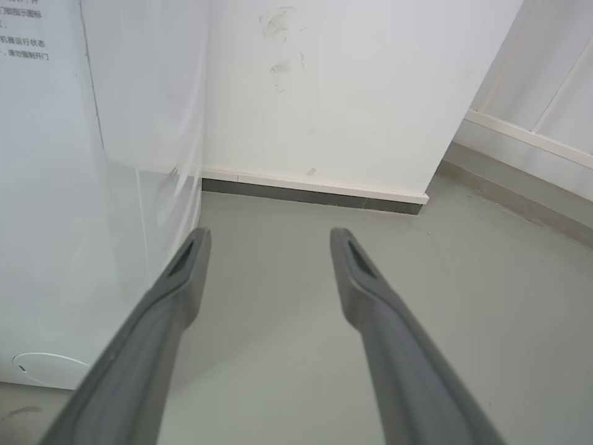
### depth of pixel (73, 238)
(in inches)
8.9 in, roughly.

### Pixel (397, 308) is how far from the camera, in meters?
The depth is 0.080 m.

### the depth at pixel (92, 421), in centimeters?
5.2 cm, roughly.

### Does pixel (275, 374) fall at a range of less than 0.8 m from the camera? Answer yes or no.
yes

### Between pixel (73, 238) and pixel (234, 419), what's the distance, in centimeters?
The distance is about 36.9 cm.

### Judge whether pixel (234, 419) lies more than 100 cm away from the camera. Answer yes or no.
no

